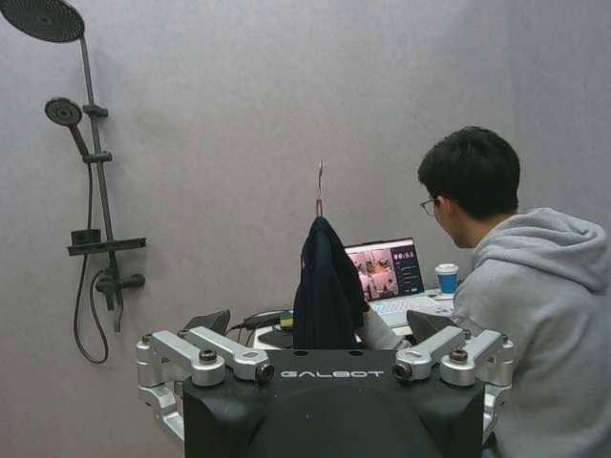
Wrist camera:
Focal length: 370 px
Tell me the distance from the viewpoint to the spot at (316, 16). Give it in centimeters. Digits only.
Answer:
163
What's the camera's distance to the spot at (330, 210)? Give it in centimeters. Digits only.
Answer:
166
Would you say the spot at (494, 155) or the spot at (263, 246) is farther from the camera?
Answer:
spot at (263, 246)
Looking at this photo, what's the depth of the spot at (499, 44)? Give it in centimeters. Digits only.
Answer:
169
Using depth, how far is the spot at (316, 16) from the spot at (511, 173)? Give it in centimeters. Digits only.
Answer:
123
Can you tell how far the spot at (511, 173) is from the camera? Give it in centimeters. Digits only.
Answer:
78
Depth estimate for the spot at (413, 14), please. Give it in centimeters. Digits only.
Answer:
166
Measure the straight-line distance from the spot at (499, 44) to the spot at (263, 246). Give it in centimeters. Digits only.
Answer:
141
